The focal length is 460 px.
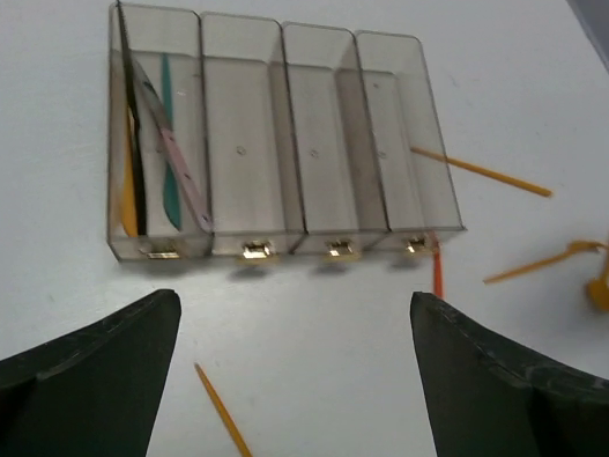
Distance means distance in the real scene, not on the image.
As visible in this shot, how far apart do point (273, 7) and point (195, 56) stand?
0.12m

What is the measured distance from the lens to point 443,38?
0.60 metres

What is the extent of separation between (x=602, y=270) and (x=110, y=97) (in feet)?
1.87

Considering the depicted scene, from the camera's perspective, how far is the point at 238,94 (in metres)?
0.49

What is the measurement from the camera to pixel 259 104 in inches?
19.30

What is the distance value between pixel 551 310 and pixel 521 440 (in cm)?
50.1

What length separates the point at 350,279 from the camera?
17.79 inches

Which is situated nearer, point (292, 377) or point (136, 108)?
point (292, 377)

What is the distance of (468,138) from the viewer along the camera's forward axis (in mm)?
554

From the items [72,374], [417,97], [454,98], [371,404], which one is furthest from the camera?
[454,98]

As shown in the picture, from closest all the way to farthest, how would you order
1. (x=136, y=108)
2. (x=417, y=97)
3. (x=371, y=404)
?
(x=371, y=404)
(x=136, y=108)
(x=417, y=97)

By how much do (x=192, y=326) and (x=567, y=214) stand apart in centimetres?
46.5

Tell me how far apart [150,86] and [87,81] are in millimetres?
60

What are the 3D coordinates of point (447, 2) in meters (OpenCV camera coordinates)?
(0.195, -0.305, 0.624)

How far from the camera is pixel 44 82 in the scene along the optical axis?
43.6cm

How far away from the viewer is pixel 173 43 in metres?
0.47

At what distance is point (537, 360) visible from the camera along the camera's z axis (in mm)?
86

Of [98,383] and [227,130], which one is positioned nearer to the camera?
[98,383]

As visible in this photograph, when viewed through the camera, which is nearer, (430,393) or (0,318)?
(430,393)

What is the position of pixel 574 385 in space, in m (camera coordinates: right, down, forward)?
(0.043, 0.025, 0.070)

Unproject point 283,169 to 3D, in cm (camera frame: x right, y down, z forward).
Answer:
(-2.1, -6.0, 47.2)

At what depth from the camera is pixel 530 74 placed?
621 mm

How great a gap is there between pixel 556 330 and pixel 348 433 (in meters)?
0.27
